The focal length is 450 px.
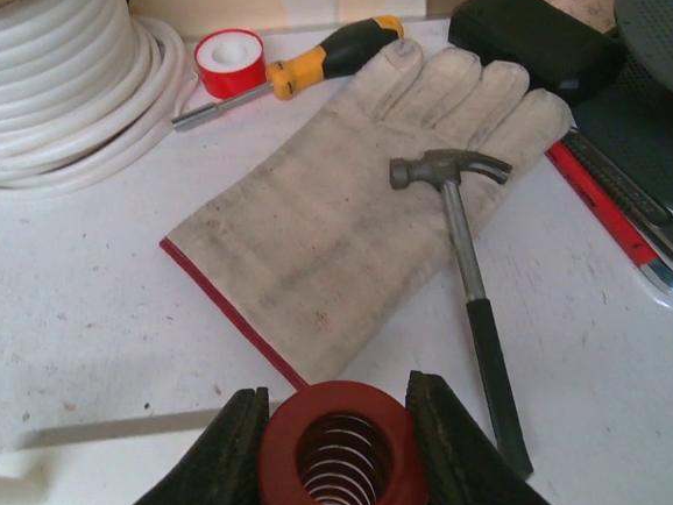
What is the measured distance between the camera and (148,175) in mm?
295

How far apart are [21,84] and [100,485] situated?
21.2cm

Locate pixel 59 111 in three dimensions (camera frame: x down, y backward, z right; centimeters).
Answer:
(-8.5, -26.4, -16.6)

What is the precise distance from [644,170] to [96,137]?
34.3 centimetres

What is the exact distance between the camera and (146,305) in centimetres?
24.8

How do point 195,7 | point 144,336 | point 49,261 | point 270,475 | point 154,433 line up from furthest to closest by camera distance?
point 195,7
point 49,261
point 144,336
point 154,433
point 270,475

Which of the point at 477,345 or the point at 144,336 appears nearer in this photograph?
the point at 477,345

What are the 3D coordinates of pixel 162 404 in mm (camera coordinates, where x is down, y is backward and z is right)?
(75, -222, -86)

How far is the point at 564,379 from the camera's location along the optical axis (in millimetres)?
227

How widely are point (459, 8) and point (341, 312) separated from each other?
9.99 inches

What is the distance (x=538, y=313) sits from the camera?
24.5 centimetres

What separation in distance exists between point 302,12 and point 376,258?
26.3cm

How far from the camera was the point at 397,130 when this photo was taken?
0.28 metres

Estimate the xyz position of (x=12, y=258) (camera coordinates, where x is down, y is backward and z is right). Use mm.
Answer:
(4, -264, -194)

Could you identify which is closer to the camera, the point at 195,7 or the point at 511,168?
the point at 511,168

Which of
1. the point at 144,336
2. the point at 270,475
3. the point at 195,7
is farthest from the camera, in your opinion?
the point at 195,7

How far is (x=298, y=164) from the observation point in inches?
11.05

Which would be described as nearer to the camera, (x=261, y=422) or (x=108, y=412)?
(x=261, y=422)

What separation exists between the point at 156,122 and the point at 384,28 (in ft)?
0.57

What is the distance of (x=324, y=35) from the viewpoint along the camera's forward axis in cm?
36.3

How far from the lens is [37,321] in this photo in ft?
0.80

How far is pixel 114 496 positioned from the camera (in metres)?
0.20
